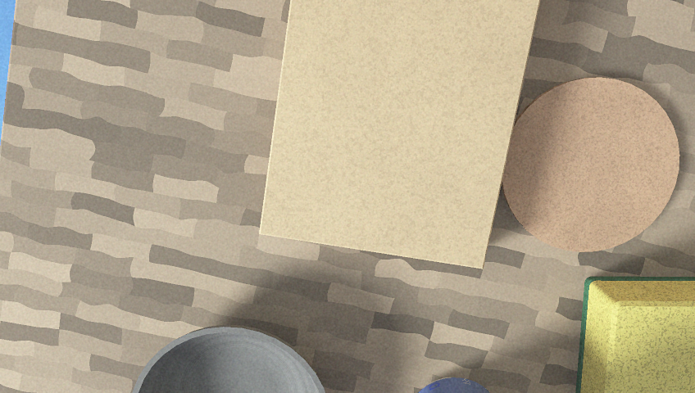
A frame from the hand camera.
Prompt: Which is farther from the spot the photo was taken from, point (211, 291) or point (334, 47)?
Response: point (211, 291)

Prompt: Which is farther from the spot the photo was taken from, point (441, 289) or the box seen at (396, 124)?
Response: point (441, 289)

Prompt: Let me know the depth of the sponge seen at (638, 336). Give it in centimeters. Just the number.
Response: 30.1

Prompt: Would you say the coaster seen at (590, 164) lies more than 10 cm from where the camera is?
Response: Yep.

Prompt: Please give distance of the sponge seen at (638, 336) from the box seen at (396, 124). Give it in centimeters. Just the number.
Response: 15.8

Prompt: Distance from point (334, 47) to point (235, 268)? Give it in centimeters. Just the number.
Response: 13.3

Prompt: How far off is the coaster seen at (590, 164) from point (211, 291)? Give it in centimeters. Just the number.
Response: 21.5

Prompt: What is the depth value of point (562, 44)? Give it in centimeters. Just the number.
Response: 31.2

